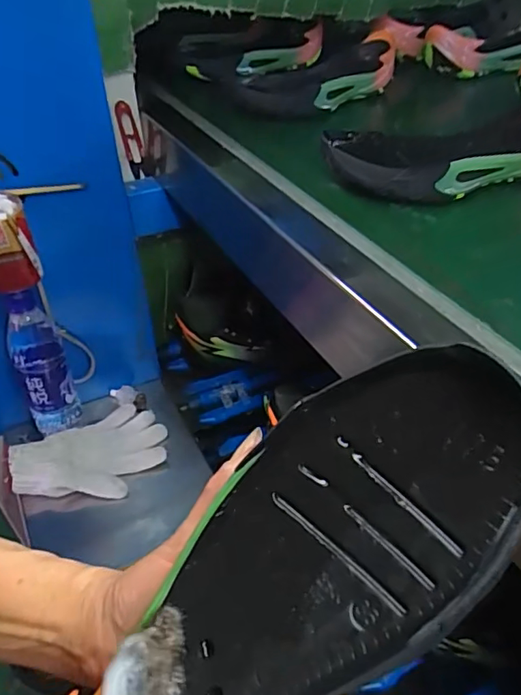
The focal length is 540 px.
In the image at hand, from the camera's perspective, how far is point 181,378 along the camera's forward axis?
92.1cm

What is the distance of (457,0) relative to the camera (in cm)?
77.5

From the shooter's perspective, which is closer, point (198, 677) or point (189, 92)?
point (198, 677)

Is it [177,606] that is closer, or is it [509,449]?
[509,449]

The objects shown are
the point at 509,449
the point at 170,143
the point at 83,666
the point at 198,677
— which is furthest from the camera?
the point at 170,143

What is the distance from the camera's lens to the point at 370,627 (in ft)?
0.63

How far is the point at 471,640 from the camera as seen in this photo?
1.668ft

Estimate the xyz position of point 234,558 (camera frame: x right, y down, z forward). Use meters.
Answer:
(-0.011, 0.090, 0.225)

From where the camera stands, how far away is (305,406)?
21.7 centimetres

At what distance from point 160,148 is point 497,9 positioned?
2.310 ft

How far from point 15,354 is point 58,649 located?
49.7cm

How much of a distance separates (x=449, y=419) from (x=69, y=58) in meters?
0.68

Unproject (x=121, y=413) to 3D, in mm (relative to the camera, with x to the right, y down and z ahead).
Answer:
(-198, 96, 771)

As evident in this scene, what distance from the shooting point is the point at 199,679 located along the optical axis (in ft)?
0.70

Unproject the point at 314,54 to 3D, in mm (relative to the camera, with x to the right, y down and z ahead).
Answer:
(77, -412, 775)

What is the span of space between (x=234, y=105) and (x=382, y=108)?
0.21 metres

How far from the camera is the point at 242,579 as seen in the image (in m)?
0.22

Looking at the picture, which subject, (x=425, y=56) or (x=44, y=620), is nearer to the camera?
(x=44, y=620)

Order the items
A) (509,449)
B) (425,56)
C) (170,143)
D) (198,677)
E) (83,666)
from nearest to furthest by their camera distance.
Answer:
(509,449) < (198,677) < (83,666) < (170,143) < (425,56)

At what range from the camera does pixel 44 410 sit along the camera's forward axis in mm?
714

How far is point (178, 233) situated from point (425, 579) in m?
0.63

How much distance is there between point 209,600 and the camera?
0.22 meters

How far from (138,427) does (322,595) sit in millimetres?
584
